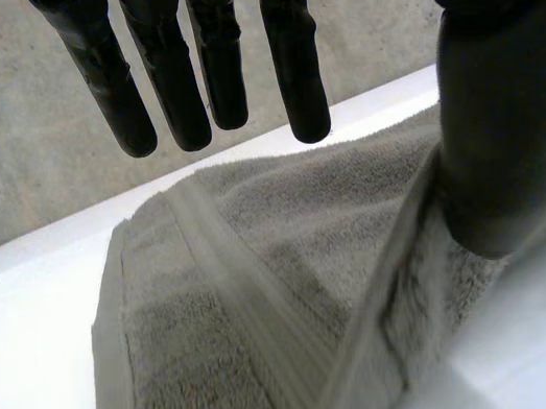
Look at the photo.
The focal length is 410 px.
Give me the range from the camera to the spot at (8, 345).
29.2 centimetres

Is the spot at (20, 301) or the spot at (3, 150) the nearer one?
the spot at (20, 301)

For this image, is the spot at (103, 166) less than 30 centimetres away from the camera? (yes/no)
no

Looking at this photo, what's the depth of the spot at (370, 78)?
67.2 centimetres

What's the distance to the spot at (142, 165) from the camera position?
61.0 centimetres

